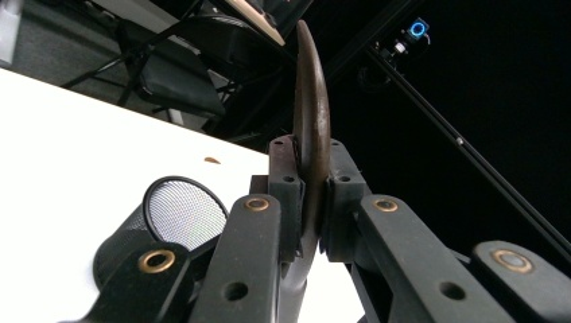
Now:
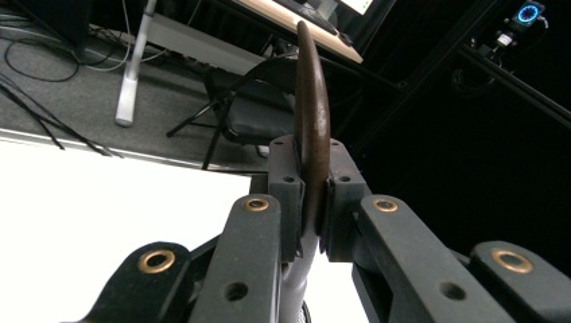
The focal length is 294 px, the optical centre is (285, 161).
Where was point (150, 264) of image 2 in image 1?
on the gripper
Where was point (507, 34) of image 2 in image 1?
[402, 43]
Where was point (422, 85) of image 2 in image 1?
[334, 76]
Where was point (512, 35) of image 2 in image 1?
[405, 45]
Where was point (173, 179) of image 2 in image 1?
[83, 108]
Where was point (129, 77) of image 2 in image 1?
[9, 9]
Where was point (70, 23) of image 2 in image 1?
out of view
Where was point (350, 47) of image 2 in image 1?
[274, 29]
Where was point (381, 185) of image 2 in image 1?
hidden
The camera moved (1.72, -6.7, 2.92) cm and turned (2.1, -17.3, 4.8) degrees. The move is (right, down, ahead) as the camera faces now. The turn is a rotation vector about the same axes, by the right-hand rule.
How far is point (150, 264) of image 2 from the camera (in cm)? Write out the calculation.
Same point in image 1: it moves with the camera, so can't triangulate
Estimated depth ≈ 5.8 cm
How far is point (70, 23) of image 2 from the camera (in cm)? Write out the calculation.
Same point in image 1: out of view, so can't triangulate
Estimated depth ≈ 126.9 cm
